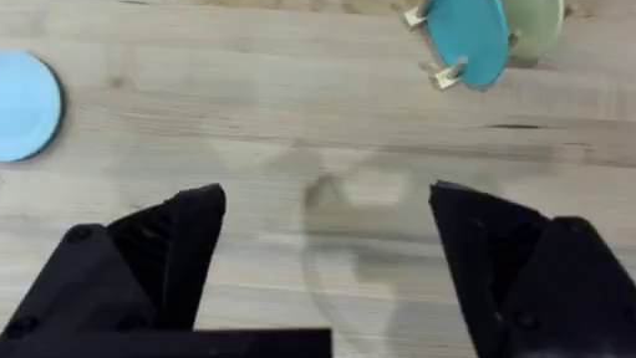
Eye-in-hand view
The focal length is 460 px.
[request] How far into the scene is point column 40, row 173, counting from the camera? Report lengths in inches.
[reply] 18.7
[request] Compute the depth of point column 315, row 118 in camera coordinates. Report lengths in inches.
[reply] 18.0
[request] What's the distance from my viewpoint to point column 405, row 129? Report lengths in inches.
[reply] 17.8
[request] Report the depth value at point column 192, row 112. Report lengths in inches.
[reply] 18.3
[request] how about point column 207, row 154, is it farther than 30 inches from the camera
[reply] no
